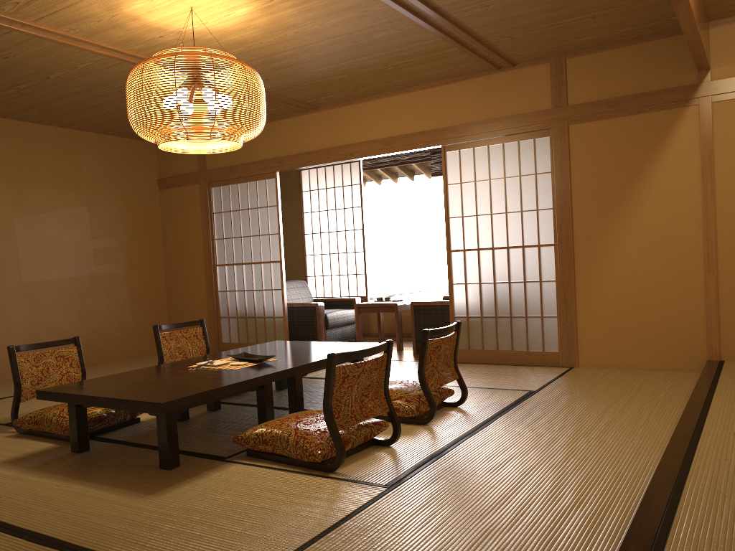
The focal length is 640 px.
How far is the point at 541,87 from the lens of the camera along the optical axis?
5.14 meters

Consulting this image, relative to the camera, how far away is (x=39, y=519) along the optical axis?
251 cm

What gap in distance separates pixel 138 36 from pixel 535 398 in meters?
3.50

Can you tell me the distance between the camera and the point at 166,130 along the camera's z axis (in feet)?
11.6

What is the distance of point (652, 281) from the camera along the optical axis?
15.7 ft

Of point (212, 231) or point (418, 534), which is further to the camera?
point (212, 231)

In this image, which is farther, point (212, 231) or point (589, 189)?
point (212, 231)

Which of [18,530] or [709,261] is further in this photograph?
[709,261]

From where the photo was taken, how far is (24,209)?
6.21m

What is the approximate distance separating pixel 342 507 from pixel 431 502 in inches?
13.6

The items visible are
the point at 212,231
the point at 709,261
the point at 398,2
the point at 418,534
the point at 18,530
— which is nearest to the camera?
the point at 418,534

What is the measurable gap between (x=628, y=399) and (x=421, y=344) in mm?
1419

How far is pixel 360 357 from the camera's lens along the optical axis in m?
2.96

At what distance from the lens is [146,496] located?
2705 millimetres

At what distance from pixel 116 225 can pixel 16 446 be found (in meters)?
3.88

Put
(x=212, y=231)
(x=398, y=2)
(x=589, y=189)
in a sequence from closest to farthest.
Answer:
1. (x=398, y=2)
2. (x=589, y=189)
3. (x=212, y=231)

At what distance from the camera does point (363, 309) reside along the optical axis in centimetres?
686

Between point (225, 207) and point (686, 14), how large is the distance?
8.66m

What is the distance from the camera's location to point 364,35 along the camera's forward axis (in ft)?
14.4

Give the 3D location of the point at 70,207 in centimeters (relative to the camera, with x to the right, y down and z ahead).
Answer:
(-309, -84, 662)

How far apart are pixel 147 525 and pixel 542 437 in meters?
1.93

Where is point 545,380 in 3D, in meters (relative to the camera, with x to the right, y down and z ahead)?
(1.31, 0.68, 4.68)

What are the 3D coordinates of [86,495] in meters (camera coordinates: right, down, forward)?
(-1.22, 0.90, 2.76)
